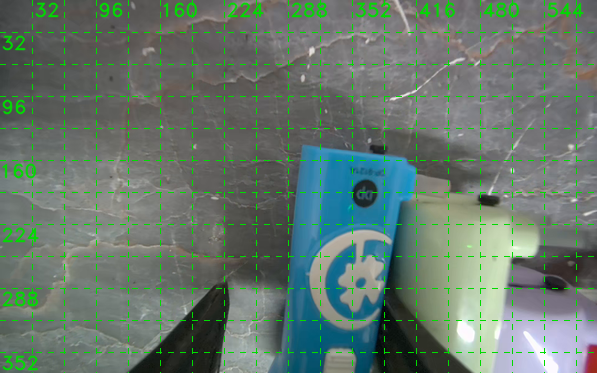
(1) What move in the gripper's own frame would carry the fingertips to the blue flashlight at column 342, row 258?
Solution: 0.5 in to the right, 1.6 in up and 0.7 in back to reach the blue flashlight at column 342, row 258.
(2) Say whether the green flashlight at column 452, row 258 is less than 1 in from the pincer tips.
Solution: No.
